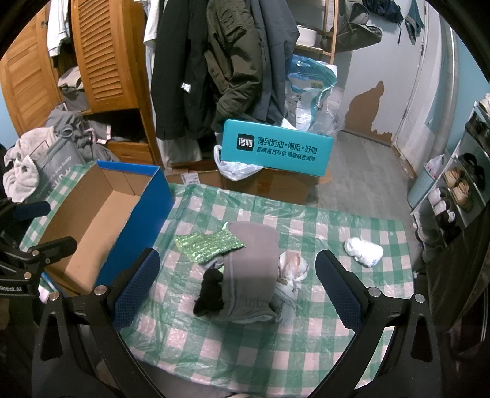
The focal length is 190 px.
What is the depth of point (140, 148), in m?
0.88
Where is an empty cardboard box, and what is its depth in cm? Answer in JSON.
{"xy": [92, 220], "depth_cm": 39.3}
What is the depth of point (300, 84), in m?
0.49
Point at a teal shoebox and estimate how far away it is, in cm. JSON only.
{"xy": [276, 148], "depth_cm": 55.7}
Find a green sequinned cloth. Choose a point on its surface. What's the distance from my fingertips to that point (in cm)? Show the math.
Where the fingertips would meet: at (238, 250), depth: about 12.9 cm
Green sequinned cloth: at (208, 245), depth: about 29.5 cm
Ahead = object depth - fingertip depth = 29.5 - 12.9 = 16.6 cm
Right of the fingertips: about -4.7 cm
Down from the fingertips: about 4.0 cm
Straight-line distance = sqrt(ahead^2 + right^2 + down^2) = sqrt(16.6^2 + (-4.7)^2 + 4.0^2) = 17.7 cm
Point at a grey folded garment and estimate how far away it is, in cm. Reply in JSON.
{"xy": [250, 269], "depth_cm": 29.6}
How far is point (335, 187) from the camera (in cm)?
98.7
